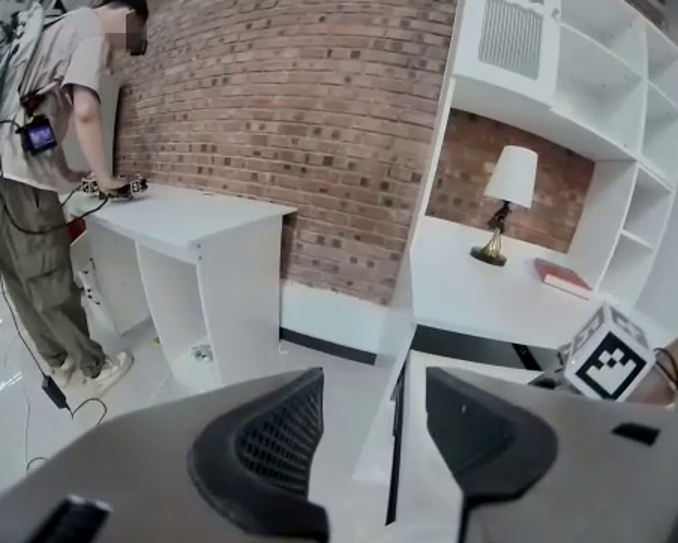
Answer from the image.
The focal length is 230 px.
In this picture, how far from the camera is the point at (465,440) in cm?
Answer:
6.3 centimetres
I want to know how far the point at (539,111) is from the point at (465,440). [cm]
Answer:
82.7 centimetres
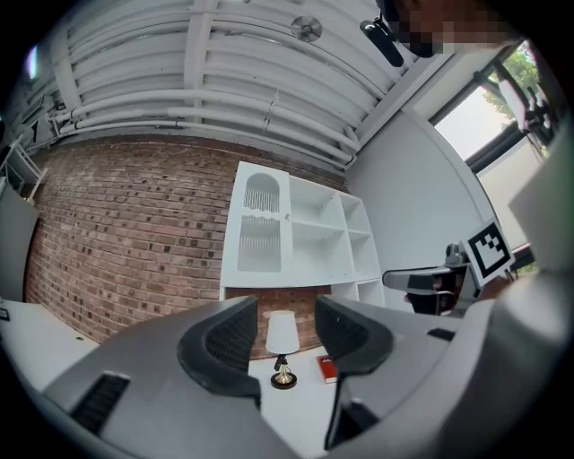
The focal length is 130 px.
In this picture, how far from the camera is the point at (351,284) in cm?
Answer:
74.5 centimetres
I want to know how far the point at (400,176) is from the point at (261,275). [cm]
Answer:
149.7 centimetres
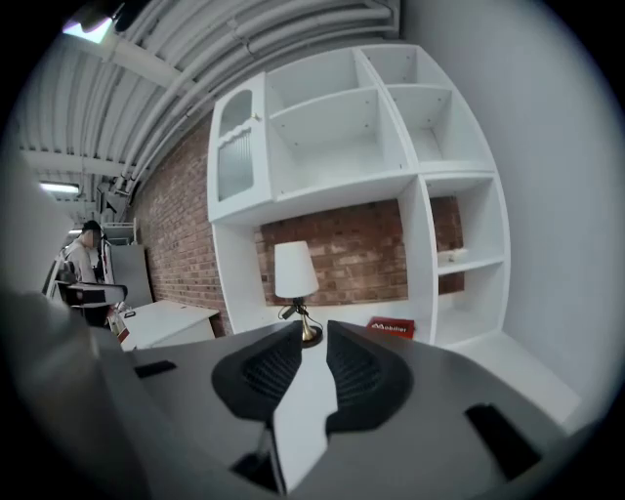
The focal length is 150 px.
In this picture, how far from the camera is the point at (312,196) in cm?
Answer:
43.6 centimetres
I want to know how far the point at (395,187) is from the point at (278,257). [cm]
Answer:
45.3 centimetres
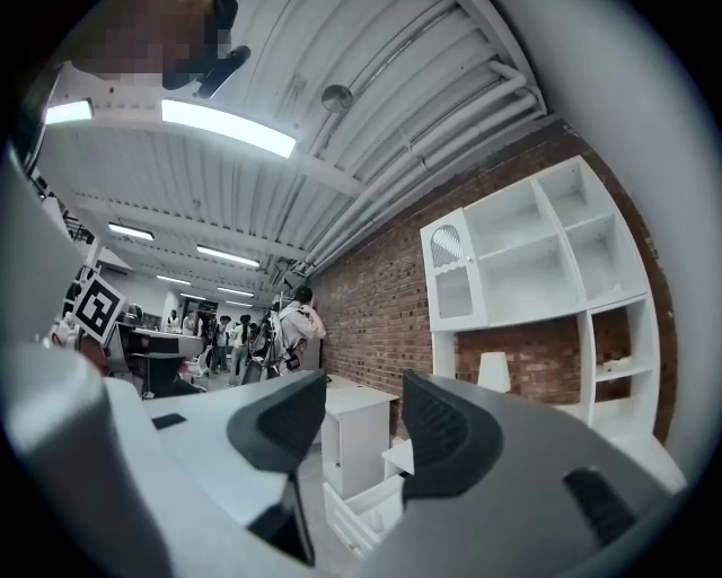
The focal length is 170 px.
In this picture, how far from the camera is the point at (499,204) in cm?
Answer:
74.4 centimetres
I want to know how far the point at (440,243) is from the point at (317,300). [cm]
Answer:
271.3 centimetres
